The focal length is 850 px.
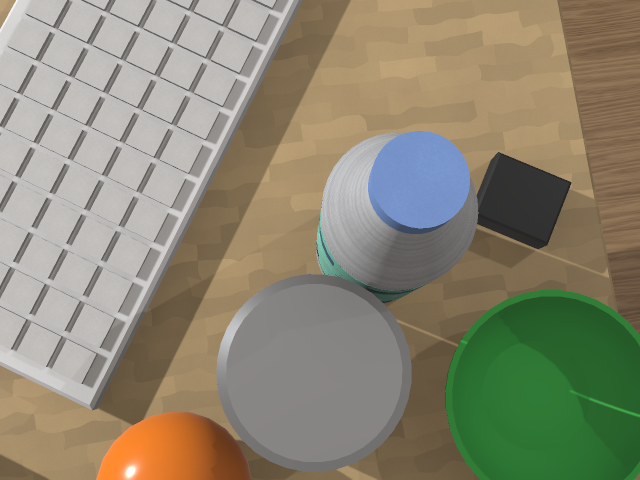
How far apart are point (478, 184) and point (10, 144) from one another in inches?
9.31

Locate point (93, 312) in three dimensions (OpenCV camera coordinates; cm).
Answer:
(-10.9, 3.5, 41.2)

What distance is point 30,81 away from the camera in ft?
1.397

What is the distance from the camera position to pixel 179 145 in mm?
423

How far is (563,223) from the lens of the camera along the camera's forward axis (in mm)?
440

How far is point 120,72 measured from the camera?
42.7 centimetres

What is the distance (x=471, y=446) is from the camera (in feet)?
1.328

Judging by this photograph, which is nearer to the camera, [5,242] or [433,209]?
[433,209]

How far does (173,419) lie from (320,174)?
14.5cm

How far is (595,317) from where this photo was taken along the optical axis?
1.341 feet

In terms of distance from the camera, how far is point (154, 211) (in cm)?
41.9

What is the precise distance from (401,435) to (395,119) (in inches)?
6.35

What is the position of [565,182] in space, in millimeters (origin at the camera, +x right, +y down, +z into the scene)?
(122, -28, 422)

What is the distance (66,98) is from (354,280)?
0.189 metres

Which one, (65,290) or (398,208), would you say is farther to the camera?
(65,290)

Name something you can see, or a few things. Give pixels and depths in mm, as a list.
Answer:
- block [520, 200]: 421 mm
- bottle [397, 213]: 256 mm

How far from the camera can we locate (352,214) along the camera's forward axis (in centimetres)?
29.0

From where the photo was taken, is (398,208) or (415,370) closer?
(398,208)
